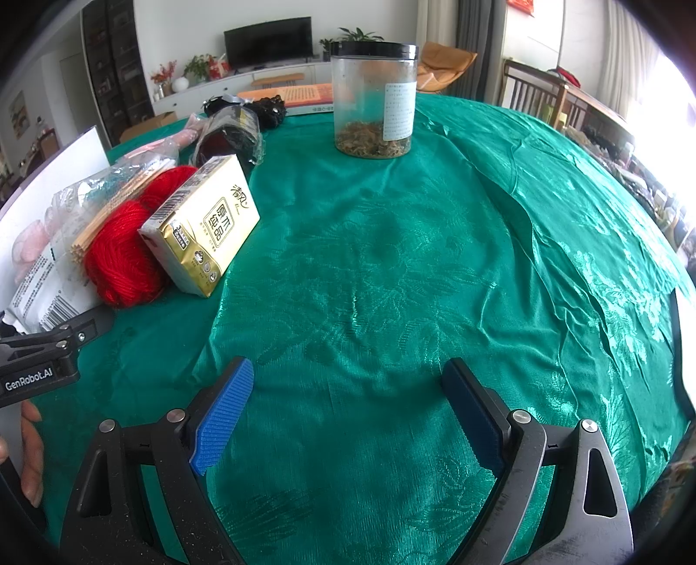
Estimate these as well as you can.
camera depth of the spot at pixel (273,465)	89 mm.
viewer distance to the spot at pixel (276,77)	1877 mm.
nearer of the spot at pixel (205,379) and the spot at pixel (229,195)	The spot at pixel (205,379).
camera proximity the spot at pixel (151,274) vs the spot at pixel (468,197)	The spot at pixel (151,274).
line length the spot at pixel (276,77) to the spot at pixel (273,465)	2777 mm.
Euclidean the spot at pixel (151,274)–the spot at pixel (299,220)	104 mm.
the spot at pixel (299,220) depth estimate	179 mm.
